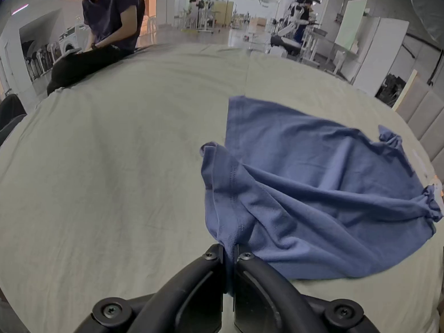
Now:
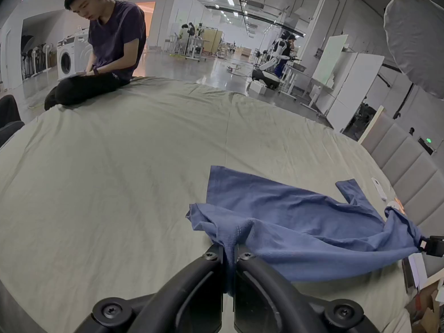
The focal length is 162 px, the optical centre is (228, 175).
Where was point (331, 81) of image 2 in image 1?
[355, 46]
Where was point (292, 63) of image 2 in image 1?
[312, 28]
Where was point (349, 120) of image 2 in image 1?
[376, 89]
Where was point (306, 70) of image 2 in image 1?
[328, 35]
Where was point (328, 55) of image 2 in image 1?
[348, 20]
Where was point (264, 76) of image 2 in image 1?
[283, 42]
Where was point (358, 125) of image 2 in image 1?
[385, 96]
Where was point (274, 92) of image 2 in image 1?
[296, 58]
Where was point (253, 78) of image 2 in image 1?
[272, 44]
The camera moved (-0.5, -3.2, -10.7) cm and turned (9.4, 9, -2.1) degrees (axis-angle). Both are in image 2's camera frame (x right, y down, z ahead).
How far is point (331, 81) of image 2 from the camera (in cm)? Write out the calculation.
In image 1: (355, 46)
Lens distortion: too large to triangulate
Depth by eye ~ 271.9 cm
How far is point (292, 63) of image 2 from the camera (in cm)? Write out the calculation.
In image 1: (312, 28)
Lens distortion: too large to triangulate
Depth by eye ~ 314.3 cm
